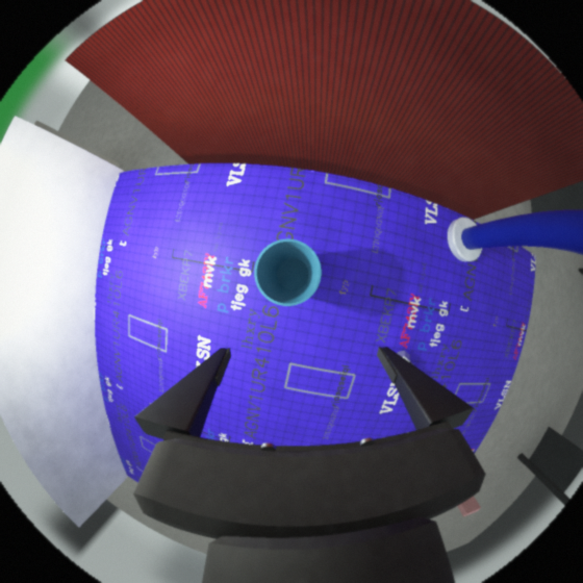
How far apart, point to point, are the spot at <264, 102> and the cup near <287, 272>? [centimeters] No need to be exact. 41 cm.
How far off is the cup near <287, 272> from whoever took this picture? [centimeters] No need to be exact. 37 cm.
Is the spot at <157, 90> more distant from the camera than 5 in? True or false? True.
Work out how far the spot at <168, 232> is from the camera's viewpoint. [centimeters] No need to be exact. 39 cm.
